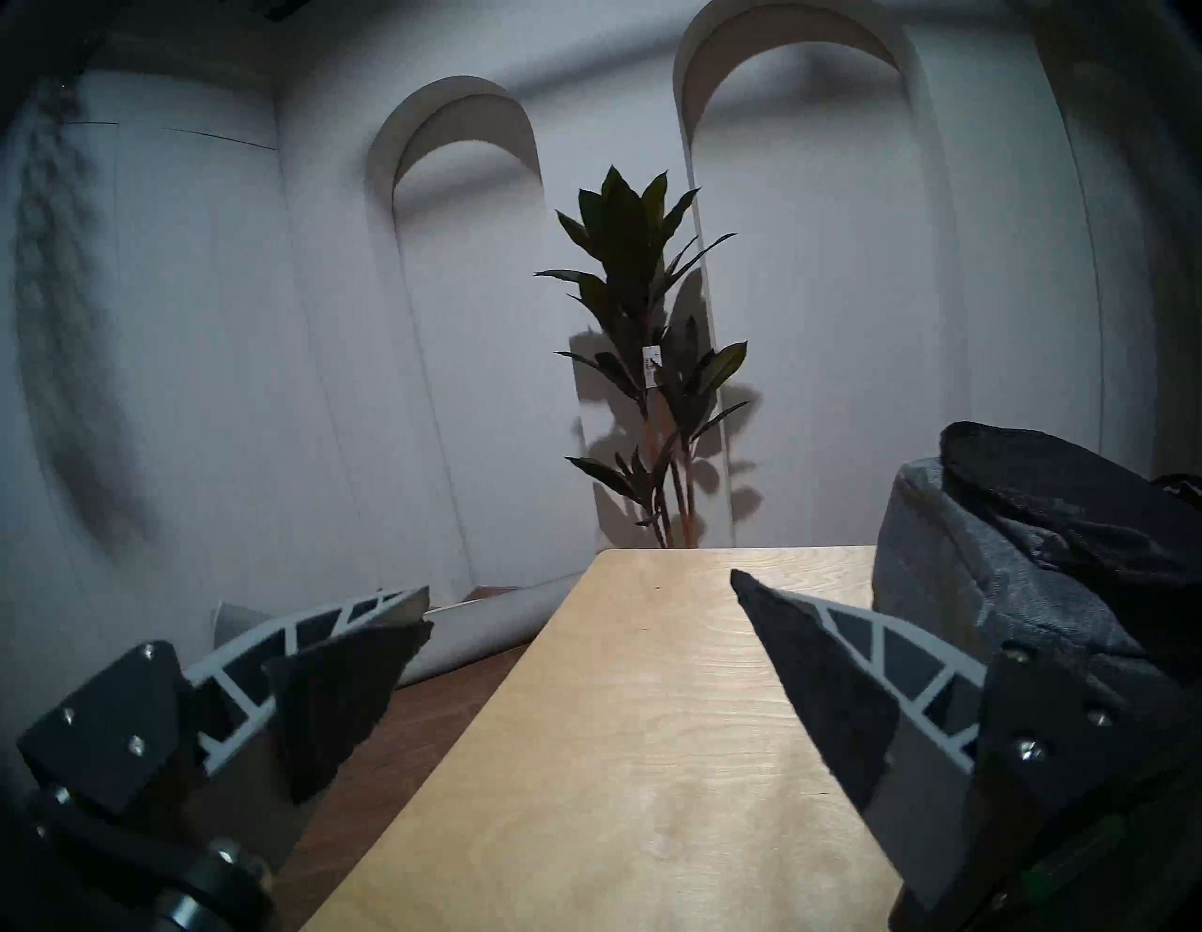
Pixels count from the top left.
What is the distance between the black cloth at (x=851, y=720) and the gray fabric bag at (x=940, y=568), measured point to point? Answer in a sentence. I get 282 millimeters.
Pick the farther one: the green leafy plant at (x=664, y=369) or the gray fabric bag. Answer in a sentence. That's the green leafy plant.
